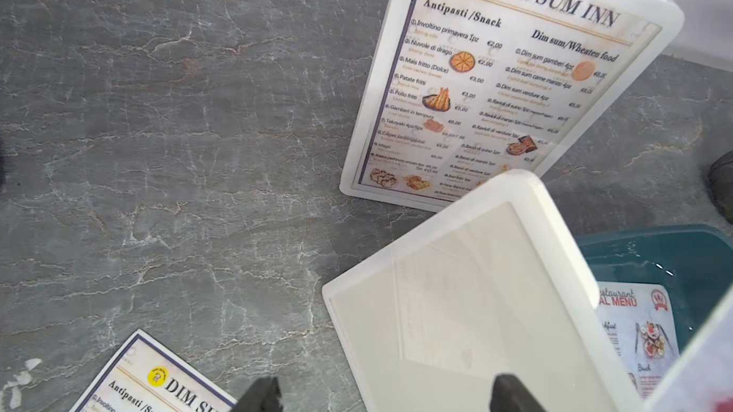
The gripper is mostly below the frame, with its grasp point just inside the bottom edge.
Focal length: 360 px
Along the approach direction, how far is the white plastic wedge-backed menu holder at (x=517, y=41) past the fingertips?
A: 17.4 cm B: 36.7 cm C: 77.1 cm D: 8.3 cm
A
Estimate the left/right move needed to align the gripper with the white plastic wedge-backed menu holder at (x=517, y=41).
A: right by 8.6 cm B: left by 8.6 cm
A
